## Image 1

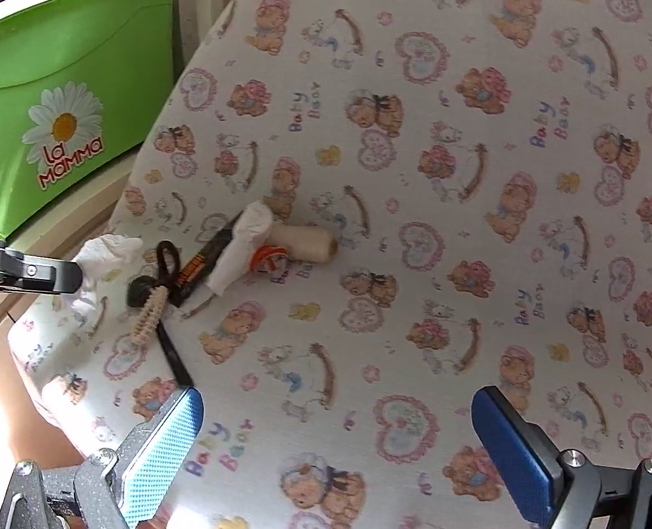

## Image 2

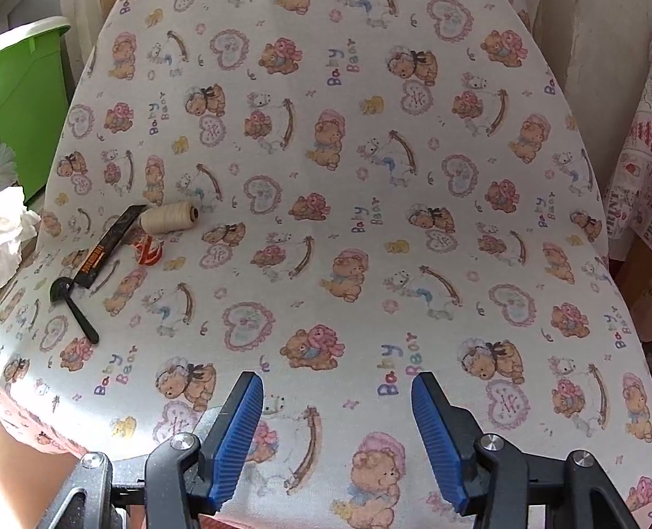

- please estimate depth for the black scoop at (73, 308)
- 0.203 m
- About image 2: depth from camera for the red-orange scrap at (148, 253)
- 0.248 m
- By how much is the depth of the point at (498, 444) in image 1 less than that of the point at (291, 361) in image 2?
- 0.088 m
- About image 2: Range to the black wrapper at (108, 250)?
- 0.244 m
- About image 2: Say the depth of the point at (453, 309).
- 0.186 m
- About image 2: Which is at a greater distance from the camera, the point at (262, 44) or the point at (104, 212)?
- The point at (104, 212)
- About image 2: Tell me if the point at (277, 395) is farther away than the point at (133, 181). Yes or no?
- No
